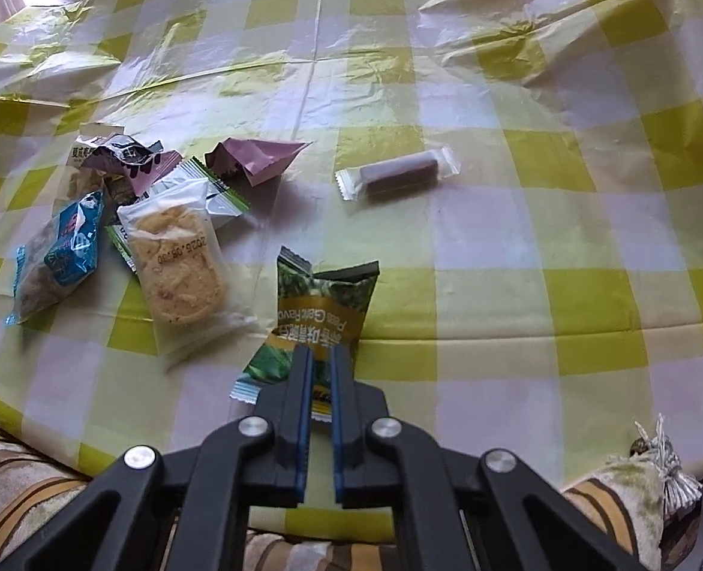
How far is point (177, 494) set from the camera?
2.56 inches

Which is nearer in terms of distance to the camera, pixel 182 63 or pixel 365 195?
pixel 365 195

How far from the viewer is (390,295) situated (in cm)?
17.0

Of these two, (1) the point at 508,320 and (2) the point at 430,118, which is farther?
(2) the point at 430,118

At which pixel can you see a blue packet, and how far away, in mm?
(64, 253), 166 mm

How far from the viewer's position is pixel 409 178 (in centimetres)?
19.7

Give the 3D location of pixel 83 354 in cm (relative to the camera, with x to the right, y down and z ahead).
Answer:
(-14.9, 4.2, 16.5)

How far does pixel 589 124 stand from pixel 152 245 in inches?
11.21

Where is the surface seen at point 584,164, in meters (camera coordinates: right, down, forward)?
(0.155, -0.076, 0.198)

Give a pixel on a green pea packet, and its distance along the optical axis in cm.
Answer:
(318, 307), 14.2 cm

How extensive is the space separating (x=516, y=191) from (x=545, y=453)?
0.141 m

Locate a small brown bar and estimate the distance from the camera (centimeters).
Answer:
[396,175], 19.3 centimeters

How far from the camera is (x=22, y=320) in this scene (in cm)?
16.4

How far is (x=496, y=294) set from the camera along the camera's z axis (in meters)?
0.165

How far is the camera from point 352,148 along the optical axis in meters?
0.222

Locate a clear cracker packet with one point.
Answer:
(180, 271)

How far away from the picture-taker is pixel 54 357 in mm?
165

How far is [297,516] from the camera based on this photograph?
0.409ft

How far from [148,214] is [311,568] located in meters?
0.167

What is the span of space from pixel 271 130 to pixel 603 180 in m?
0.229

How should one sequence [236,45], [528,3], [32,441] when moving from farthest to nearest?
[236,45] → [528,3] → [32,441]
